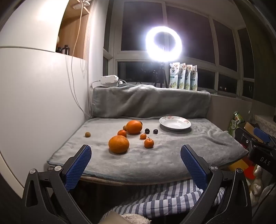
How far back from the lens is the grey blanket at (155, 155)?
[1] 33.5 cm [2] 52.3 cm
1
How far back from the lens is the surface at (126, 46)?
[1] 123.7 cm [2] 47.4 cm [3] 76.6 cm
1
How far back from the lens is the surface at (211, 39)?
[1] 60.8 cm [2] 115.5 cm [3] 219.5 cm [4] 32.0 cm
2
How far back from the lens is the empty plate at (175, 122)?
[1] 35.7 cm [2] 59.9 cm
2
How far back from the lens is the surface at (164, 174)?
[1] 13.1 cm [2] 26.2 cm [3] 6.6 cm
2
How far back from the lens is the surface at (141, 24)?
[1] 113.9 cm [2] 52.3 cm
1
